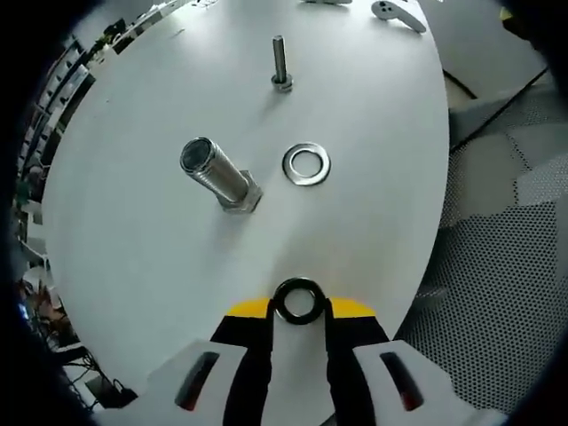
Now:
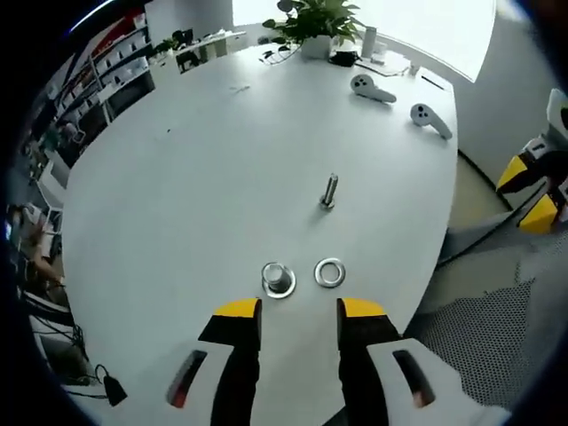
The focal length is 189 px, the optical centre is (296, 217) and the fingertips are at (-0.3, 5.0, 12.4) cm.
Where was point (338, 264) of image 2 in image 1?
[317, 150]
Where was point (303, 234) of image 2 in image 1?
[260, 125]
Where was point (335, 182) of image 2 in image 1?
[280, 43]
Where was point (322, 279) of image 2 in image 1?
[297, 174]
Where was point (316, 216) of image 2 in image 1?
[272, 101]
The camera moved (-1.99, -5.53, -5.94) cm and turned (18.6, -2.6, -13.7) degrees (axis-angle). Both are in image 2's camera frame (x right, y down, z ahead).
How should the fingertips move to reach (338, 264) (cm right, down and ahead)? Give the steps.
Match in image 1: (317, 150)
Lens distortion: too large to triangulate
Depth ≈ 21.3 cm
Right of the camera ≈ 4.9 cm
Down from the camera ≈ 5.6 cm
From the fingertips = (right, down, depth) − fingertips = (4.9, 5.6, 21.3) − (-0.3, 5.0, 12.4) = (5.2, 0.6, 8.9) cm
Between the fingers? no
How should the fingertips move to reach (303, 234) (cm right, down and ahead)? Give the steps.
Match in image 1: (260, 125)
Lens distortion: too large to triangulate
Depth ≈ 23.1 cm
Right of the camera = (x − centre x) × depth ÷ focal length = (303 − 296) × 23.1 ÷ 189 = 0.9 cm
Down from the camera = (y − centre y) × depth ÷ focal length = (234 − 217) × 23.1 ÷ 189 = 2.1 cm
From the fingertips = (right, down, depth) − fingertips = (0.9, 2.1, 23.1) − (-0.3, 5.0, 12.4) = (1.2, -2.9, 10.7) cm
Between the fingers? no
